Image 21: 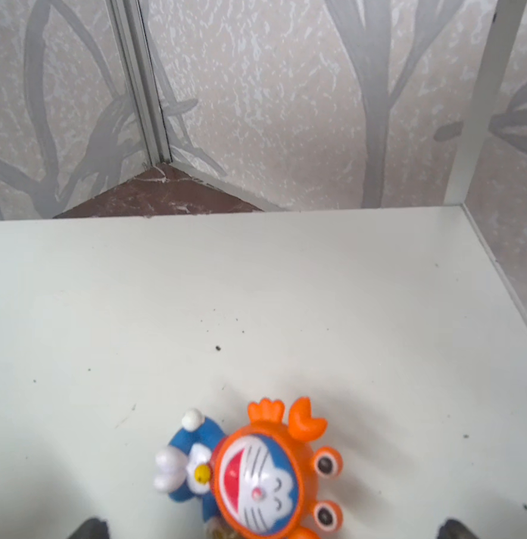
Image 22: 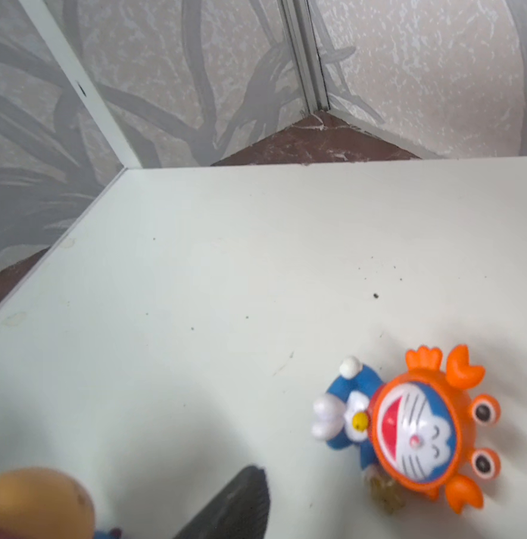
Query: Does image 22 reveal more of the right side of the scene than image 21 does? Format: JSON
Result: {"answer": "no"}
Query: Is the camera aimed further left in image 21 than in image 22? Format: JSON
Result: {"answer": "no"}
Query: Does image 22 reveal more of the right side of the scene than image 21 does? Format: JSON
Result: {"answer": "no"}
